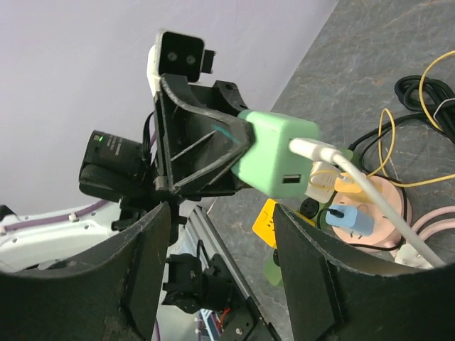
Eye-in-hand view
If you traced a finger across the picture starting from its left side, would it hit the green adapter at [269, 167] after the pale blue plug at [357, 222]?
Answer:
No
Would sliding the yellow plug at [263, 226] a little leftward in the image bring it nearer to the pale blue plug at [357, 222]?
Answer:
No
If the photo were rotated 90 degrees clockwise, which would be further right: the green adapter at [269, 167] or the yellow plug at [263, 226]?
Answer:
The green adapter
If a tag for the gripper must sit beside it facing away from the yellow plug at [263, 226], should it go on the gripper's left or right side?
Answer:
Left
